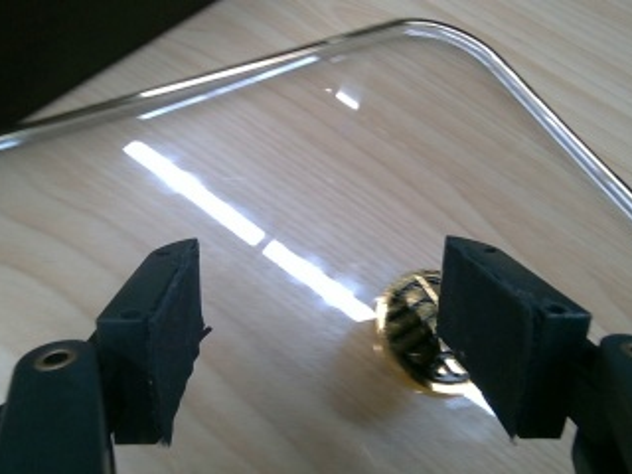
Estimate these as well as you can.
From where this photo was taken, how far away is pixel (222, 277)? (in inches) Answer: Close to 5.4 inches.
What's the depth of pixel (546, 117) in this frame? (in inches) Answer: Roughly 8.1 inches from the viewpoint.
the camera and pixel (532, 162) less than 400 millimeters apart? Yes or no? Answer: yes
